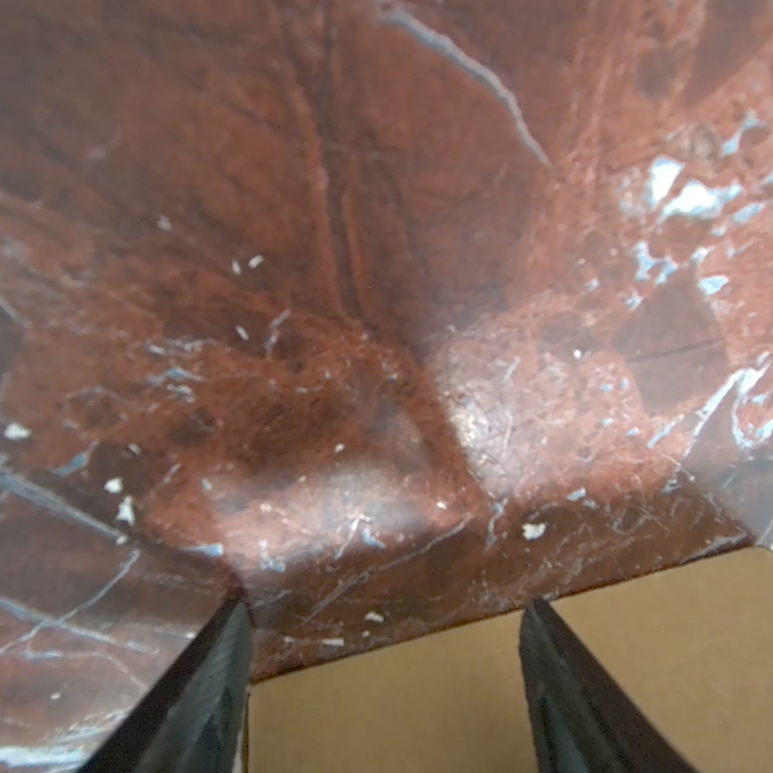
Q1. Robot, how far are your fingertips from the box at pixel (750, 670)? Give it in inches. Number only.
A1. 3.4

